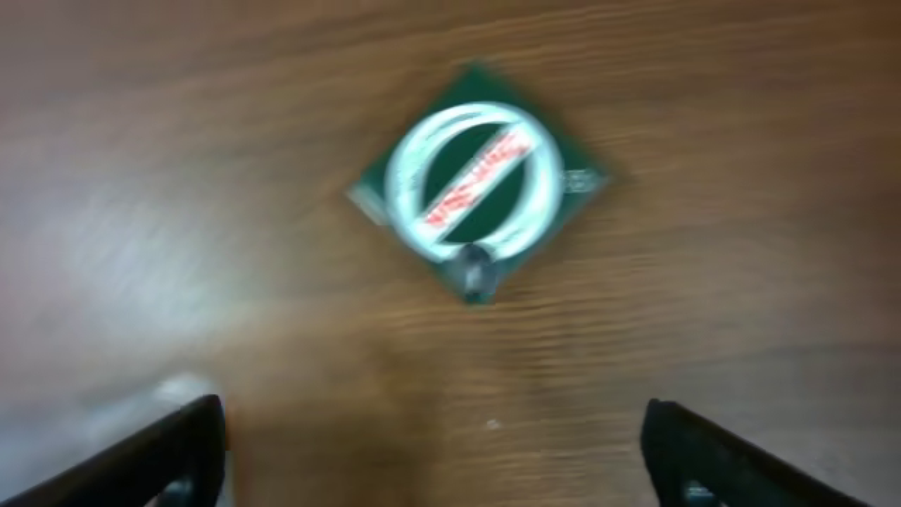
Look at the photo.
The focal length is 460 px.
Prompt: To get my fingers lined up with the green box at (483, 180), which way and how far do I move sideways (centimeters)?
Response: right: 1.2

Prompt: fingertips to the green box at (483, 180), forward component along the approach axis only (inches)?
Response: 3.2

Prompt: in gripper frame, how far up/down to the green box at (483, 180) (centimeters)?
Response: up: 2.8

